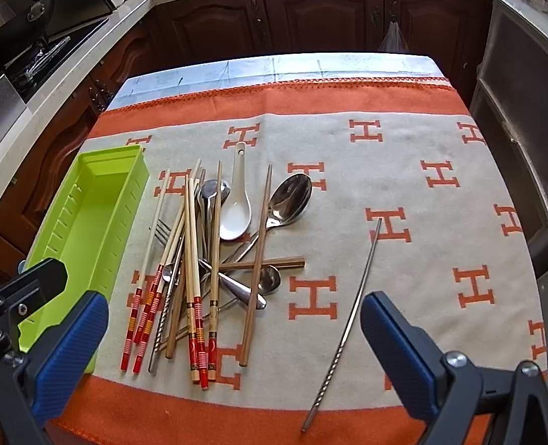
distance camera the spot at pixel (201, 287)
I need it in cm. Approximately 30.3 centimetres.
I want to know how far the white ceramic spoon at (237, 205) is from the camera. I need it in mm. Approximately 352 millimetres.
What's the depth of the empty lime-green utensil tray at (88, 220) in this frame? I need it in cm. Approximately 36.7 centimetres.
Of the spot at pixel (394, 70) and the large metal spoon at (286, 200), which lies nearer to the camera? The large metal spoon at (286, 200).
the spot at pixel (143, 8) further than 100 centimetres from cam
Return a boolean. False
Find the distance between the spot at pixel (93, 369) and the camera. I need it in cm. Approximately 25.8 centimetres.
